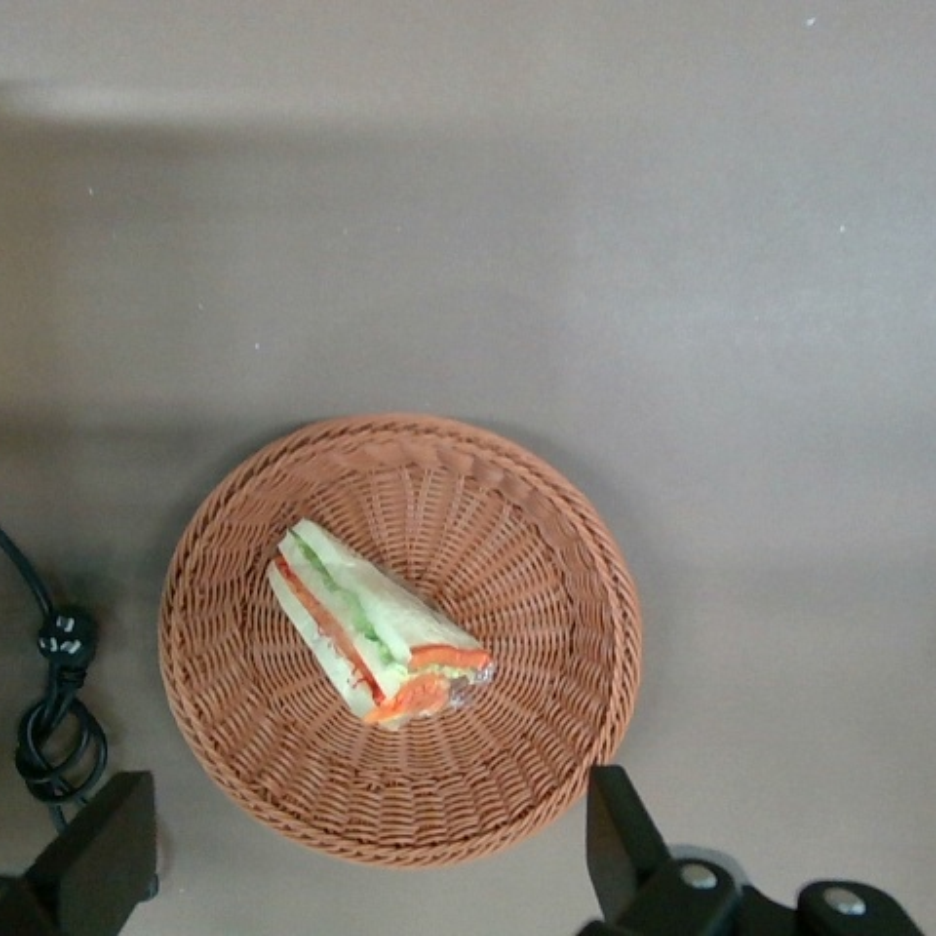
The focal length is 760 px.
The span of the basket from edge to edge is 0.292 m.
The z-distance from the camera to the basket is 0.491 m.
